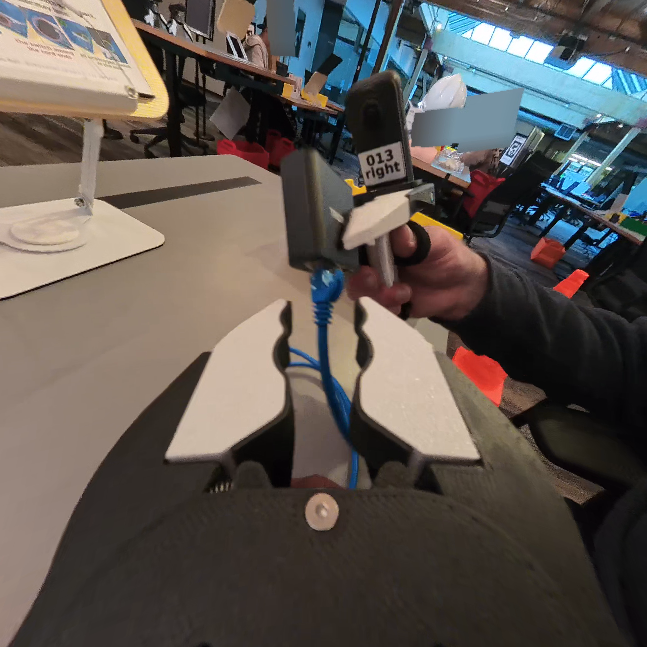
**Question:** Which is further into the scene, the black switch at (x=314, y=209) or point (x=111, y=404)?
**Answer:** point (x=111, y=404)

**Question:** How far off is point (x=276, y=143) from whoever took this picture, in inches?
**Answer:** 121.4 inches

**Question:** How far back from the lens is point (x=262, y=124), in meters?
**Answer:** 2.997 meters

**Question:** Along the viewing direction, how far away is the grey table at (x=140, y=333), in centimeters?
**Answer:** 28.9 centimeters

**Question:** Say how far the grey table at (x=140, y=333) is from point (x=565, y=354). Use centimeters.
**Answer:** 44.9 centimeters

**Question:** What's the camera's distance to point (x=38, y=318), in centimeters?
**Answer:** 26.8 centimeters

